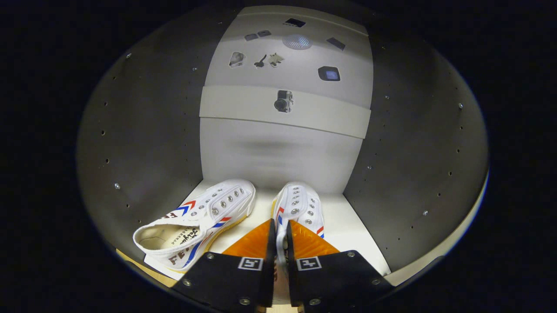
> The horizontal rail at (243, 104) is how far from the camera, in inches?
9.1 in, roughly.
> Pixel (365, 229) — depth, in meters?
Its depth is about 0.191 m.
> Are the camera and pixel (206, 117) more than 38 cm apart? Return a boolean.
False
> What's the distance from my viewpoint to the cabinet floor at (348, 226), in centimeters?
Roughly 20.2 cm.
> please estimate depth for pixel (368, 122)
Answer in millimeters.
Roughly 243 mm.
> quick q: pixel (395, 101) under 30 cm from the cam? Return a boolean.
True
